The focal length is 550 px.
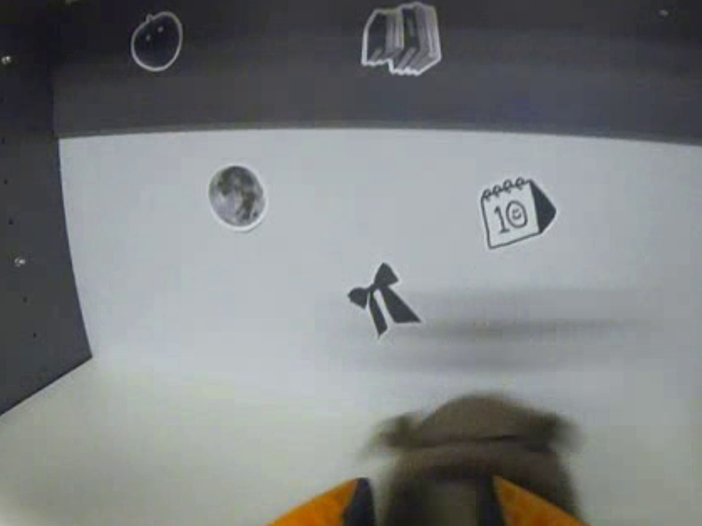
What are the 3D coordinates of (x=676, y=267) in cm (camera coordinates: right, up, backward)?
(18.3, -0.3, -26.4)

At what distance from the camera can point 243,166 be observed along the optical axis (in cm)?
31.9

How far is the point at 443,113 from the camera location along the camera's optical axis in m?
0.276

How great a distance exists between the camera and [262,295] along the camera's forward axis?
13.46 inches

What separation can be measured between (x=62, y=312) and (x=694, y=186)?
447 mm

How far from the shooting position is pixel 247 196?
324 millimetres

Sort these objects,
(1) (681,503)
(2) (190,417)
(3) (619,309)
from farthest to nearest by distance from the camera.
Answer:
(2) (190,417)
(3) (619,309)
(1) (681,503)

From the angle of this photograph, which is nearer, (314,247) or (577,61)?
(577,61)

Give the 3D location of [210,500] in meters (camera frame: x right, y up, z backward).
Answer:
(-0.081, -0.145, -0.259)

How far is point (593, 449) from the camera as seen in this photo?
0.935 feet

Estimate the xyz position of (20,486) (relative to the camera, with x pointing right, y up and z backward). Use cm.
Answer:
(-20.2, -14.6, -24.6)

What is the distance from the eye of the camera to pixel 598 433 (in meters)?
0.300

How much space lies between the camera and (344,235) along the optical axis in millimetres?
313

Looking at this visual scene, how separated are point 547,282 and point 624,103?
0.401 feet

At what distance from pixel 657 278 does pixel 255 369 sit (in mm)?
268

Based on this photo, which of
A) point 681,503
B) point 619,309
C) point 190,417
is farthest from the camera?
point 190,417

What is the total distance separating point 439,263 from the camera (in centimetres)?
30.2

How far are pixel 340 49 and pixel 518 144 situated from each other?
117 mm

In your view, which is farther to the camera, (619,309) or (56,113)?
(56,113)

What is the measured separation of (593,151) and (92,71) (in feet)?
1.106

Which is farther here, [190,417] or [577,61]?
[190,417]

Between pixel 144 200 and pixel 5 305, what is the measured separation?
0.135 metres

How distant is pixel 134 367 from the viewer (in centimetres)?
40.1
